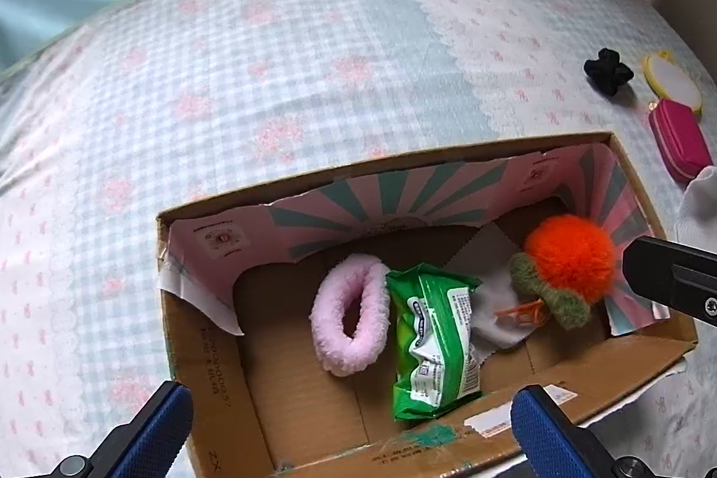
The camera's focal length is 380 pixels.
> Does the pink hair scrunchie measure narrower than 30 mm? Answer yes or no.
no
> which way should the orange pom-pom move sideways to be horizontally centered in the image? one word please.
left
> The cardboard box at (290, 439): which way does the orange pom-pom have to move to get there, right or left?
left
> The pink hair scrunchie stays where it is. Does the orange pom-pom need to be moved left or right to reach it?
left
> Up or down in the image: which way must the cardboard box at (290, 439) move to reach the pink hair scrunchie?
up
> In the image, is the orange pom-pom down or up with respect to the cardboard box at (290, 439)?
up
